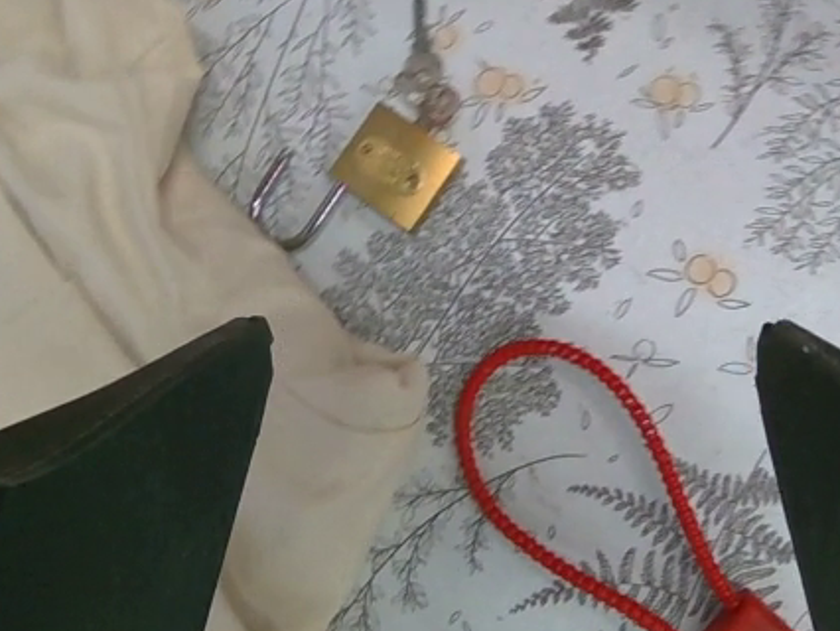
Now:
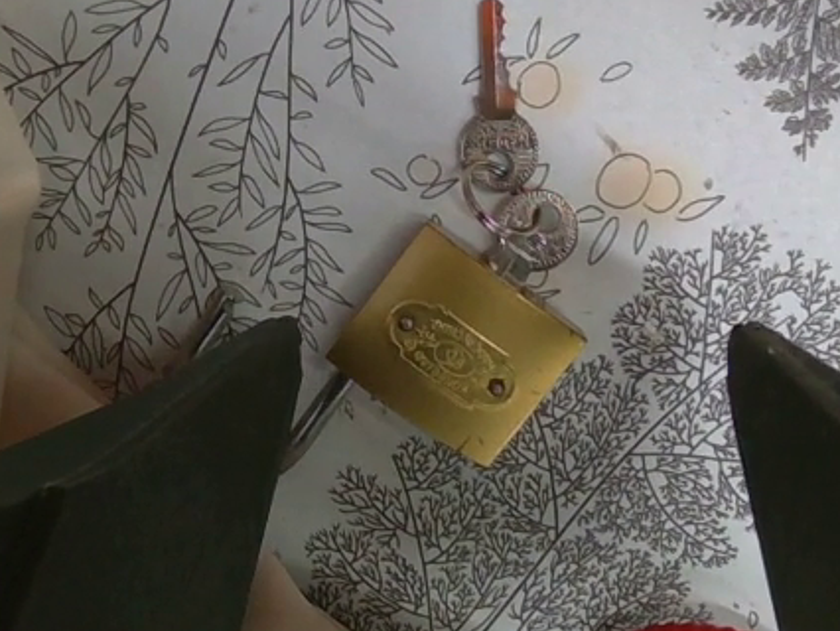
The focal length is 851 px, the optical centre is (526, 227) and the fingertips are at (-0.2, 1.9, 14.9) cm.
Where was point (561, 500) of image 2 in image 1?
[461, 269]
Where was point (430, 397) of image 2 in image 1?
[376, 188]
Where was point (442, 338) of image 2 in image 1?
[384, 155]
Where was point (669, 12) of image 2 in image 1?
out of view
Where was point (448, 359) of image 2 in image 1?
[386, 165]
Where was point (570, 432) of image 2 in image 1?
[465, 226]
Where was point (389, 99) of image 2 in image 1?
[371, 51]
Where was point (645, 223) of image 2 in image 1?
[503, 104]
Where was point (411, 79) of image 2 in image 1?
[382, 40]
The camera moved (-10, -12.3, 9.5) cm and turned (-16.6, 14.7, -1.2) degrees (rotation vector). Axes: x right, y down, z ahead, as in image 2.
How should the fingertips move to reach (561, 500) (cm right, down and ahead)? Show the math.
Same point in image 1: (461, 269)
Lens distortion: small
Without the rotation = (461, 269) rotated by (16.6, -14.7, 1.2) degrees = (227, 8)
Parallax in y = 8 - 500 = -492 px
Pixels from centre = 8 - 227 = -219 px
Depth = (focal length * move down - pixels from centre * move ahead) / parallax = (851 * (-12.3) - (-219) * 9.5) / (-492) = (-10467.3 - (-2080.5)) / (-492) = -8386.8 / (-492) = 17.0 cm
Right of the camera = (x - centre x) * depth / focal length = (561 - 526) * 17.0 / 851 = 0.7 cm
Down from the camera = (y - centre y) * depth / focal length = (500 - 227) * 17.0 / 851 = 5.5 cm
From the fingertips = (right, down, depth) - fingertips = (0.7, 5.5, 17.0) - (-0.2, 1.9, 14.9) = (0.9, 3.6, 2.1) cm
If I closed now, would that point be between the fingertips? no
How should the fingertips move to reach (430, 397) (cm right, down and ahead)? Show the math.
Same point in image 1: (376, 188)
Lens distortion: small
Without the rotation = (376, 188) rotated by (16.6, -14.7, 1.2) degrees = (119, -93)
Parallax in y = -93 - 397 = -490 px
Pixels from centre = -93 - 227 = -320 px
Depth = (focal length * move down - pixels from centre * move ahead) / parallax = (851 * (-12.3) - (-320) * 9.5) / (-490) = (-10467.3 - (-3040)) / (-490) = -7427.3 / (-490) = 15.2 cm
Right of the camera = (x - centre x) * depth / focal length = (430 - 526) * 15.2 / 851 = -1.7 cm
Down from the camera = (y - centre y) * depth / focal length = (397 - 227) * 15.2 / 851 = 3.0 cm
From the fingertips = (right, down, depth) - fingertips = (-1.7, 3.0, 15.2) - (-0.2, 1.9, 14.9) = (-1.5, 1.1, 0.3) cm
If I closed now, would that point be between the fingertips? yes
